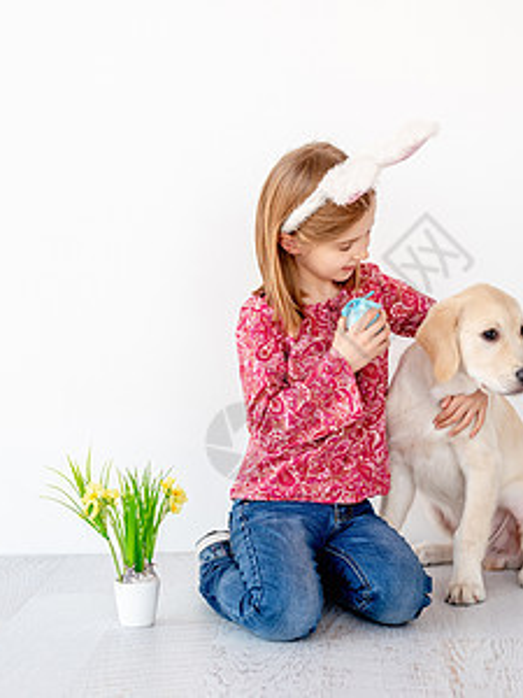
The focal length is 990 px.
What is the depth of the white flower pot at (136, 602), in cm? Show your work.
Edges: (136, 580), (136, 628)
Real size ≈ 8.8 cm
Apparent size = 628 − 580 = 48 px
Depth = focal length × real size / apparent size = 990 × 8.8 / 48 = 181.5 cm
